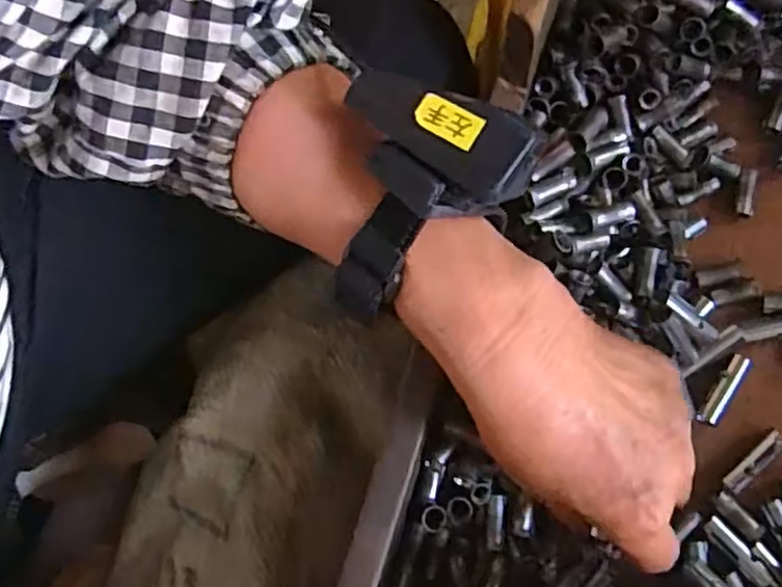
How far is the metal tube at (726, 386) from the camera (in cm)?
34.1
